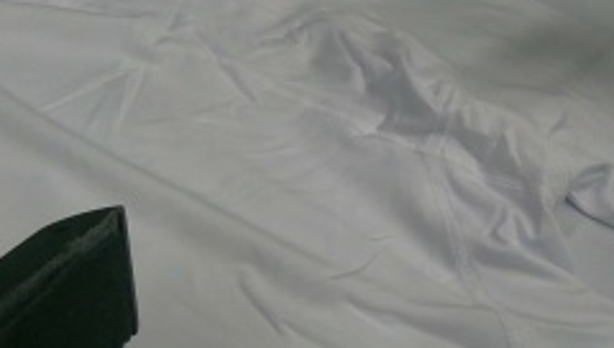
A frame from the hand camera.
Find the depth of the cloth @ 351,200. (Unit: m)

The depth is 0.215 m.

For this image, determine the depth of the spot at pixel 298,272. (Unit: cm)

Maybe 18.6 cm.

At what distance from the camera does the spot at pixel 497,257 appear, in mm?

Roughly 199 mm.

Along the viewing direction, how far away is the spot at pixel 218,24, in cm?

Approximately 29.5 cm.

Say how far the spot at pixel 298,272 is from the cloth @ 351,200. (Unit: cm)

Close to 4.2 cm.

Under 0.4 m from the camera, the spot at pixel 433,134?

yes

